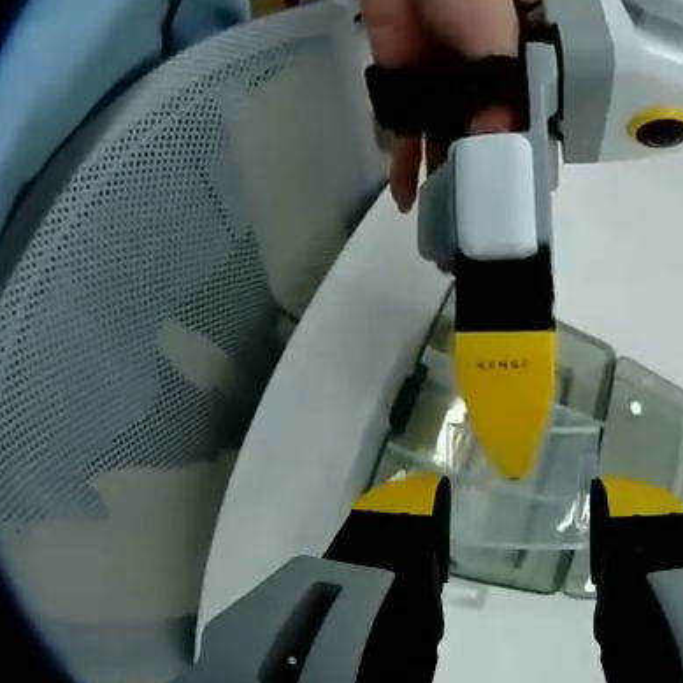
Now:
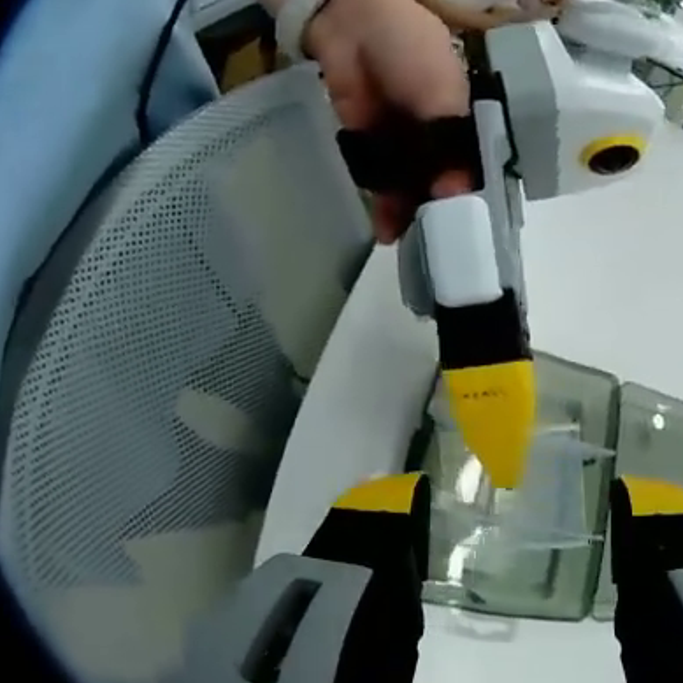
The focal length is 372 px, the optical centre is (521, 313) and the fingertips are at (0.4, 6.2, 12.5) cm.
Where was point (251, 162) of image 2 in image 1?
[271, 90]
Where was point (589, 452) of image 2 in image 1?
[577, 420]
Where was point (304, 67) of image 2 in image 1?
[340, 0]
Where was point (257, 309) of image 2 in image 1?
[255, 239]
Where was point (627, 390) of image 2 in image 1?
[622, 364]
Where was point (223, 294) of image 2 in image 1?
[224, 217]
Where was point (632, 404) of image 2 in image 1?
[625, 379]
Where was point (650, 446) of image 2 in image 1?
[637, 424]
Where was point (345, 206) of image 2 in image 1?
[357, 150]
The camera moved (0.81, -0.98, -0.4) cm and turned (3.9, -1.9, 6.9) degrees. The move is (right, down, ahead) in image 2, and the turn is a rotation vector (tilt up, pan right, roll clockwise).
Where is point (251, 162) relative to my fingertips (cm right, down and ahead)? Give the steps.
In image 1: (271, 90)
Lens distortion: too large to triangulate
Estimated depth ≈ 16.7 cm
Right of the camera ≈ -16.2 cm
Down from the camera ≈ -9.1 cm
From the fingertips = (right, down, depth) - fingertips = (-16.2, -9.1, 16.7) - (0.4, 6.2, 12.5) = (-16.6, -15.3, 4.2) cm
Between the fingers? no
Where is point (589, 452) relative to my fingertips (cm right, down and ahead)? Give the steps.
In image 1: (577, 420)
Lens distortion: too large to triangulate
Estimated depth ≈ 20.7 cm
Right of the camera ≈ 4.0 cm
Down from the camera ≈ 8.2 cm
From the fingertips = (right, down, depth) - fingertips = (4.0, 8.2, 20.7) - (0.4, 6.2, 12.5) = (3.6, 2.0, 8.2) cm
Between the fingers? no
